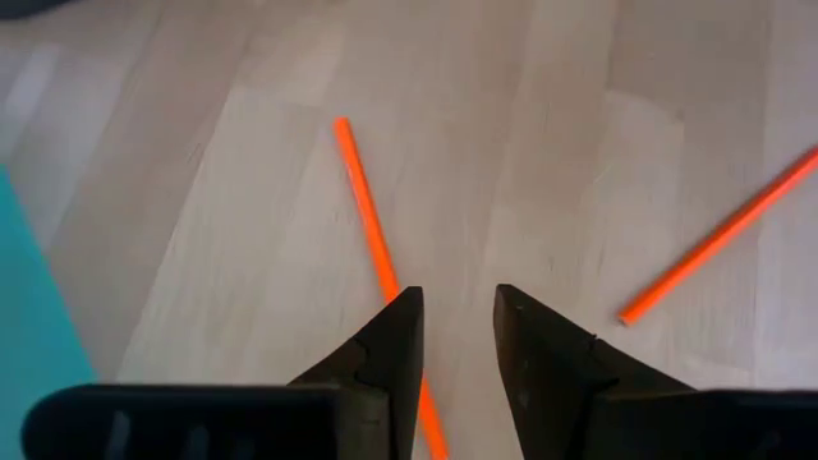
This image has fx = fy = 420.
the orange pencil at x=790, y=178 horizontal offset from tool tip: right 20cm
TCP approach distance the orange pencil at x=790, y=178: 13cm
